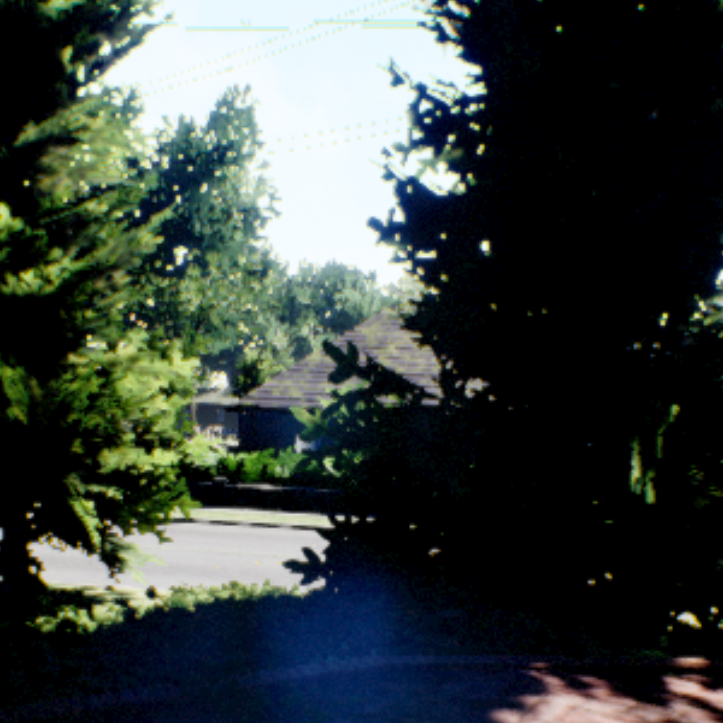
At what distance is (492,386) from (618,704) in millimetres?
2980

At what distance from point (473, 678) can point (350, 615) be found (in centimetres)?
150

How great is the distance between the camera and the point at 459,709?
370 cm

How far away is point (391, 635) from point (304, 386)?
24284 mm

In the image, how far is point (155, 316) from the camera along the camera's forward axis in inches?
3192

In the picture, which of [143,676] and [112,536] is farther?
[112,536]

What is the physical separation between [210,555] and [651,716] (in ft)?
45.1

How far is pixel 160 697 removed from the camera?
3.48 metres

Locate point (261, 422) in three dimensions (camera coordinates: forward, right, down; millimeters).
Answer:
(28159, -3694, 2413)

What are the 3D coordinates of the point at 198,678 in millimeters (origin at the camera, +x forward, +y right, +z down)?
(3681, -836, 1626)

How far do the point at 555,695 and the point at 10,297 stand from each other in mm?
6048

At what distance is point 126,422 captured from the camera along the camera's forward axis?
8.40m

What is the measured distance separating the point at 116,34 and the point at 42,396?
12.8 feet

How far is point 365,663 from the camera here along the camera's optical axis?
4.18m

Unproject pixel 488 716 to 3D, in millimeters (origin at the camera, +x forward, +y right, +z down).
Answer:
(3624, 637, 1784)

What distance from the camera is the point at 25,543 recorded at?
7.82 m

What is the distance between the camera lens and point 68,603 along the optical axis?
7294 millimetres

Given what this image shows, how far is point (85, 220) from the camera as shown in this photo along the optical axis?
8.08 metres

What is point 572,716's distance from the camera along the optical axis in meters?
3.69
